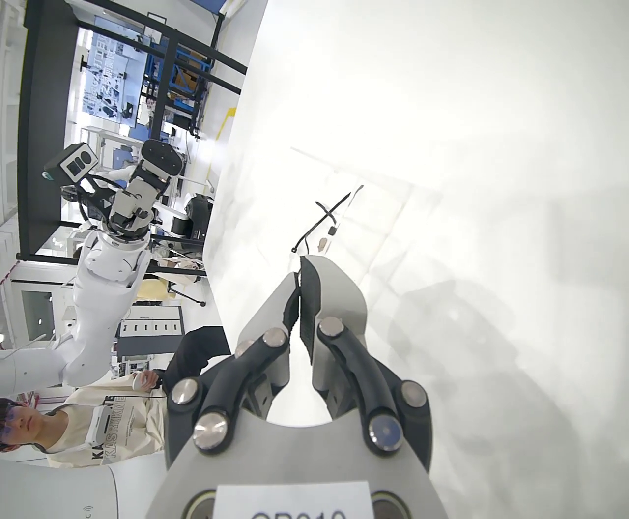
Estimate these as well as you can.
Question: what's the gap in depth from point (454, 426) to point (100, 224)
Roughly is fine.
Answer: Roughly 0.27m

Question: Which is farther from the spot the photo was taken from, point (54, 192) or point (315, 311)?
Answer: Point (54, 192)

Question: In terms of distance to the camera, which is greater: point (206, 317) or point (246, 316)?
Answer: Point (206, 317)

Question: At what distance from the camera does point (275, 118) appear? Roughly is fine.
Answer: Roughly 0.32m

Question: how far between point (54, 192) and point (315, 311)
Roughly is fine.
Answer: Roughly 1.19m

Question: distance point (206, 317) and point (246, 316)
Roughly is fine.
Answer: Roughly 2.36m

